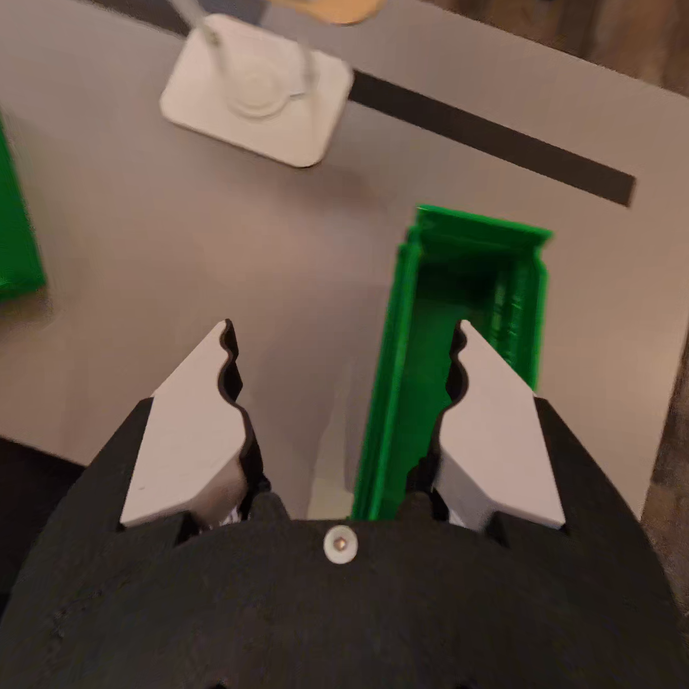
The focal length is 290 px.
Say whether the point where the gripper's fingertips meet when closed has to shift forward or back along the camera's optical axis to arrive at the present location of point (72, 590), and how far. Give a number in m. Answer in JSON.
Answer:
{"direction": "back", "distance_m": 0.106}

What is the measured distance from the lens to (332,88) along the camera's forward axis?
399mm

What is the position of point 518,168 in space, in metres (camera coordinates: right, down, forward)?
(0.243, -0.246, 0.404)

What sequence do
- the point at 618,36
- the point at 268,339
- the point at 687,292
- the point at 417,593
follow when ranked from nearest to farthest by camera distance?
1. the point at 417,593
2. the point at 268,339
3. the point at 687,292
4. the point at 618,36

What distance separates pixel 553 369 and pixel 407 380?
20.6cm

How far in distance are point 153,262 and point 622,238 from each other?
633mm

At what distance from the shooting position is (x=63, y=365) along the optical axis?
0.358 m

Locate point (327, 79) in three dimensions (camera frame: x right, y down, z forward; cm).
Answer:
(-2.3, -36.7, 40.0)

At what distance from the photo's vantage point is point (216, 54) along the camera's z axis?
0.393 meters

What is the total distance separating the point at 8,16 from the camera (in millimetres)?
393

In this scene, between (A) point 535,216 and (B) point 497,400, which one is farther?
(A) point 535,216

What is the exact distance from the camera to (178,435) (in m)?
0.073

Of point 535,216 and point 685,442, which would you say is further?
point 685,442

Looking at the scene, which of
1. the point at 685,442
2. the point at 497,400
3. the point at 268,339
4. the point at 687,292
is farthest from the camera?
the point at 685,442

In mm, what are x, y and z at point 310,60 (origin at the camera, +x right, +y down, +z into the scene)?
(-40, -341, 347)

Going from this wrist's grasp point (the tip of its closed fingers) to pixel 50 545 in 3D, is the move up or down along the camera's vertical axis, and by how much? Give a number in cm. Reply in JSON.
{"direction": "down", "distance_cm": 5.1}

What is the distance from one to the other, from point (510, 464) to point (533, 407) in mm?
24

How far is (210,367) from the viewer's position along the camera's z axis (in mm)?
96

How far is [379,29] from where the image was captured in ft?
1.356

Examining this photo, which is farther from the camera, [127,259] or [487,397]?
[127,259]

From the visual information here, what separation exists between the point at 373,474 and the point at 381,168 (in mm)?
384

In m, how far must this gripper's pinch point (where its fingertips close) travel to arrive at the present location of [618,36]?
1.992

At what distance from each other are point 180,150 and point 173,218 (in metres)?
0.095

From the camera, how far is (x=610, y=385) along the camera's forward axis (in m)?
0.382

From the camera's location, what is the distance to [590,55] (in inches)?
46.70

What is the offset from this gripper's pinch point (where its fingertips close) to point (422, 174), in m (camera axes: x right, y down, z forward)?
(0.107, -0.220, 0.246)

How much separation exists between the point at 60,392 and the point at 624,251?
2.491ft
